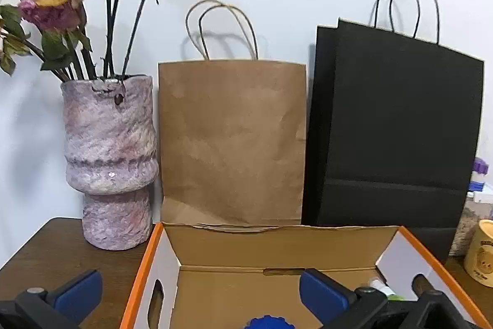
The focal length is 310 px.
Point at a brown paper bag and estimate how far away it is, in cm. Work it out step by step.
Location: (232, 119)
Opposite edges: (159, 111), (305, 114)
Size in the image = √((305 - 159)² + (114 - 111)²) = 146 px
Actual size ≈ 20.4 cm
Distance from the camera = focal length × actual size / size in the image = 310 × 20.4 / 146 = 43.3 cm
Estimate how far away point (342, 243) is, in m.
0.375
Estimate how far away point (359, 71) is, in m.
0.318
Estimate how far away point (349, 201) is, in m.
0.372
